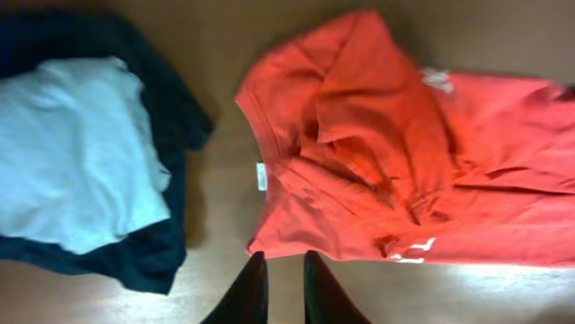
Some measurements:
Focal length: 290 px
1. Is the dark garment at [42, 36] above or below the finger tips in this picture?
above
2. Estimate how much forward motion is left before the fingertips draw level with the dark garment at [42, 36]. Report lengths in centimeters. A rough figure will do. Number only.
24
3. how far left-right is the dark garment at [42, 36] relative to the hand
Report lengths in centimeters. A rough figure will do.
25 left
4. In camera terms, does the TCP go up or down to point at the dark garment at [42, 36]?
up
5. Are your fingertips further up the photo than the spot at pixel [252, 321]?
yes
